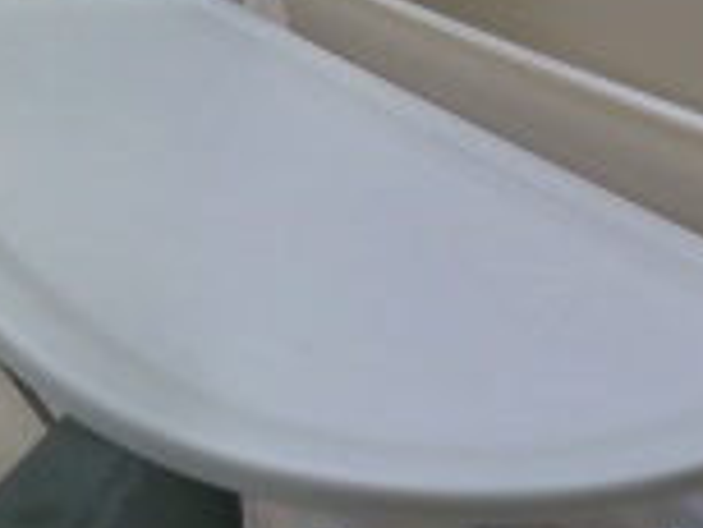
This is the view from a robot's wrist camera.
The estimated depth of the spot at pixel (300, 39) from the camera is 20.8 cm.
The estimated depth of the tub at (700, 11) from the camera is 20.5 cm.
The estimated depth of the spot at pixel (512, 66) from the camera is 15.4 cm.
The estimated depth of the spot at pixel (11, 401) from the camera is 32.4 cm.
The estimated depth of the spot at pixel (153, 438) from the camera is 7.9 cm.
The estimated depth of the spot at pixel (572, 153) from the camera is 15.2 cm.
